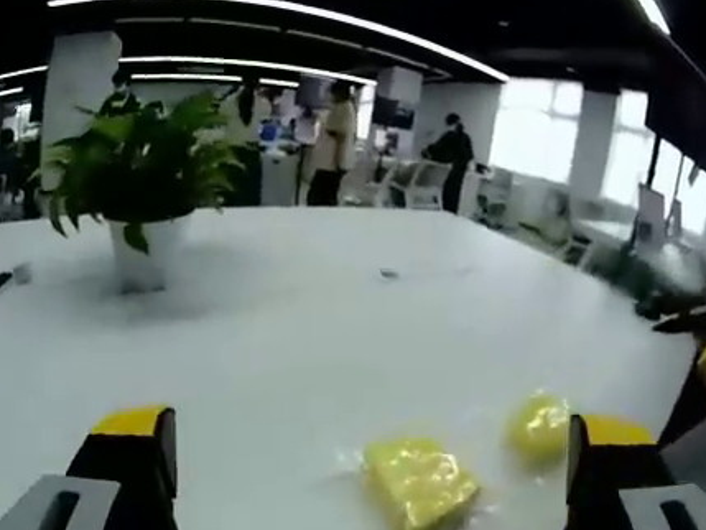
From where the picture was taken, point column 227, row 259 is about 67.9 centimeters away.
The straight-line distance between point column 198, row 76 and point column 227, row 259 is 573.0 centimeters.
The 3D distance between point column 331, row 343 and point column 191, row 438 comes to 23.9 centimeters.
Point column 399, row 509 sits 22.3 centimeters from the camera.
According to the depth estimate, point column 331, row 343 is 47.6 centimeters from the camera.
